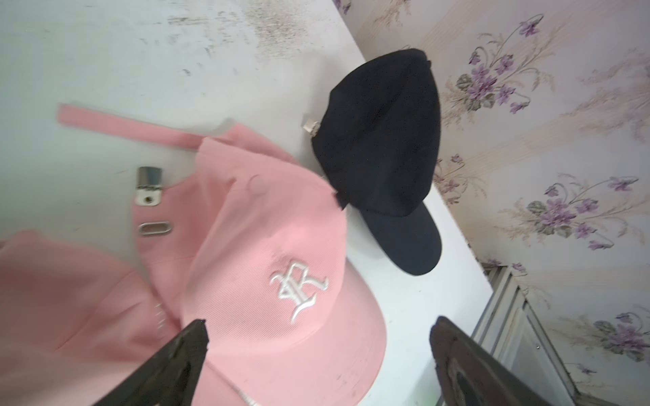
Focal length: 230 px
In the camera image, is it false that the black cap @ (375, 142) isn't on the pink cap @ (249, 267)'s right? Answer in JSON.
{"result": "yes"}

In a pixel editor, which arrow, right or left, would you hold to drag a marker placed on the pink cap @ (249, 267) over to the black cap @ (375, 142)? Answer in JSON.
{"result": "right"}

